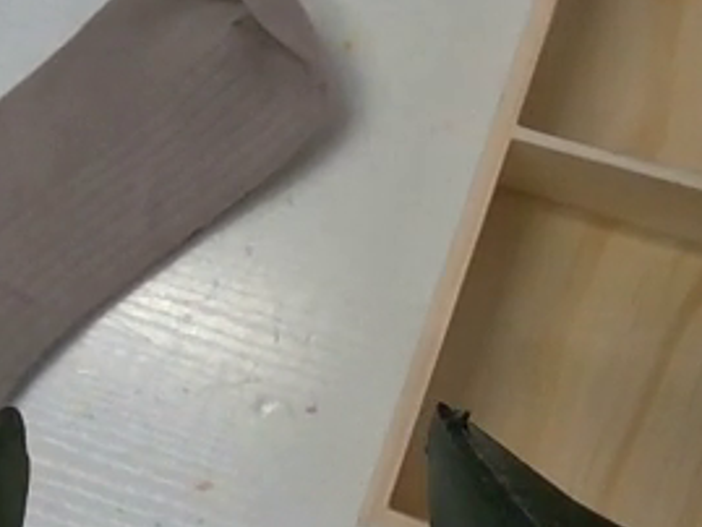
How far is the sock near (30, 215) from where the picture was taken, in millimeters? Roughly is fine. 332 mm
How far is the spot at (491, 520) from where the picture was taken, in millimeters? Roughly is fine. 106 mm
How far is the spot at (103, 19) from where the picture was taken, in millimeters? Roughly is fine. 342 mm
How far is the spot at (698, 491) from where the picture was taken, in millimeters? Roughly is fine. 301 mm
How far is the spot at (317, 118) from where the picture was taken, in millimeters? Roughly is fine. 321 mm
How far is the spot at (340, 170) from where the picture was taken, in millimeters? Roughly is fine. 334 mm
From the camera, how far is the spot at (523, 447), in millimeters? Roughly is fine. 307 mm
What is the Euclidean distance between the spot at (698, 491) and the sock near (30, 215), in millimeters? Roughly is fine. 223 mm
